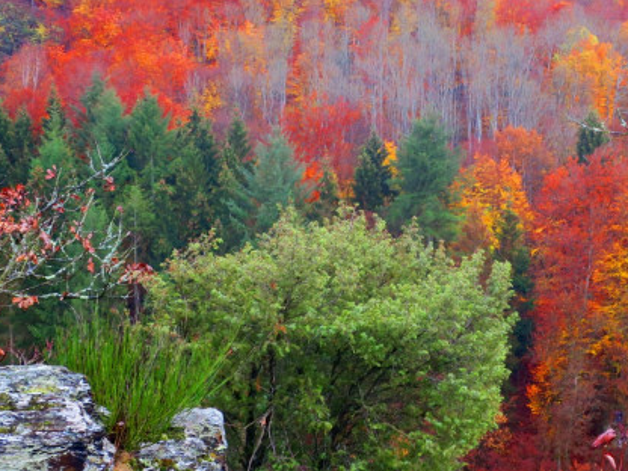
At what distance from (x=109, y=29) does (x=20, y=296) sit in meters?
47.7

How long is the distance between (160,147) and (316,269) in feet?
67.0

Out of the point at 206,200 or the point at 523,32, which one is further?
the point at 523,32

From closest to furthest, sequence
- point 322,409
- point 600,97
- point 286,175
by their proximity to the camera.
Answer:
1. point 322,409
2. point 286,175
3. point 600,97

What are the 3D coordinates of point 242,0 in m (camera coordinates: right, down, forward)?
(-5.19, -17.32, 51.95)

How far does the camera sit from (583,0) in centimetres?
5682

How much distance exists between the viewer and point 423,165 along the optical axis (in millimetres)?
26517

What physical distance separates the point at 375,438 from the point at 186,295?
382cm

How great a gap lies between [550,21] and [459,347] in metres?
44.7

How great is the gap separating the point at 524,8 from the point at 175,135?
33.6 metres

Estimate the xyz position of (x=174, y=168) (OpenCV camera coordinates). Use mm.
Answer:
(-5460, -2731, 28998)

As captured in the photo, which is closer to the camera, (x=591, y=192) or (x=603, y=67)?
(x=591, y=192)

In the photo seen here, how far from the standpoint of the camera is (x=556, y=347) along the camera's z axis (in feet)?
68.4

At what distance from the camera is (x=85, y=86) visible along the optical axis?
38845 millimetres

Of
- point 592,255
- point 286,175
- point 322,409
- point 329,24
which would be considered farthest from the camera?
point 329,24

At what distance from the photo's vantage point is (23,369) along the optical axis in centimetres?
445

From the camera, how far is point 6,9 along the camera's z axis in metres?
55.4

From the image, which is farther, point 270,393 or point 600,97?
point 600,97

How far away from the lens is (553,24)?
48673 mm

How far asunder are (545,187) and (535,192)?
6.75 meters

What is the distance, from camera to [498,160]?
118ft

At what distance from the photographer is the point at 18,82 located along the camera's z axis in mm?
43423

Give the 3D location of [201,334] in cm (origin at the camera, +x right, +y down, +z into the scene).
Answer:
(-160, 143, 1078)
